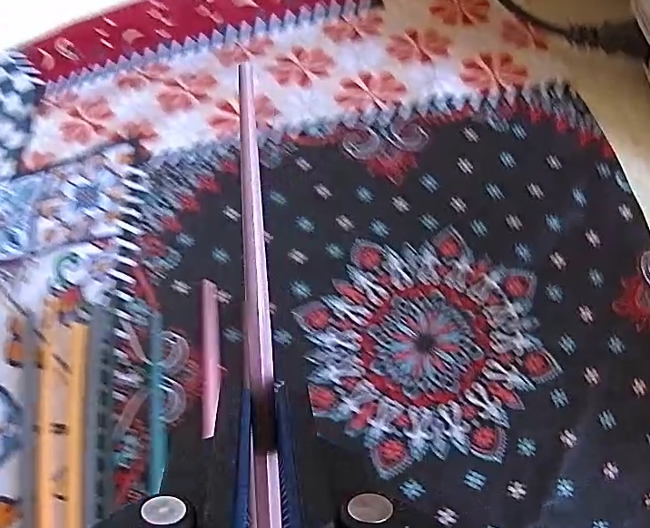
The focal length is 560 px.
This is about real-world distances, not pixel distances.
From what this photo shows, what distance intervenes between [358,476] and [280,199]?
19.8cm

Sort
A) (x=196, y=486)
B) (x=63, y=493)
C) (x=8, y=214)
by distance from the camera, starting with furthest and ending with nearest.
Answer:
(x=8, y=214) → (x=63, y=493) → (x=196, y=486)

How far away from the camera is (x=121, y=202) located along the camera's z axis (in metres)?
0.294

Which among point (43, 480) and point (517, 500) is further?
point (43, 480)

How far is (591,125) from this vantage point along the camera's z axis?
267 millimetres

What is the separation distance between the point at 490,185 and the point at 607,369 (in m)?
0.102

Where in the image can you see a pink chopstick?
(254,224)

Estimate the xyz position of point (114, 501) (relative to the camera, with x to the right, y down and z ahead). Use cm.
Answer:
(-8.5, 10.0, 20.6)

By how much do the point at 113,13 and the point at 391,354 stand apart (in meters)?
0.285

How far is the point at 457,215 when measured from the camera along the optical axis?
0.831ft

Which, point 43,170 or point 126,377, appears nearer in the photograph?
point 126,377

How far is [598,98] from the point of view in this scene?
0.276m

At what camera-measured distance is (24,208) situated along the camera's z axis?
0.308 meters

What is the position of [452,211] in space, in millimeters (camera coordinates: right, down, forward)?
(59, -24, 254)

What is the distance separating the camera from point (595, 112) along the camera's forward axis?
0.889ft

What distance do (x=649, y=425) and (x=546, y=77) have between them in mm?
196

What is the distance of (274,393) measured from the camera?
4.70 inches

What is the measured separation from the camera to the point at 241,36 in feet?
1.161
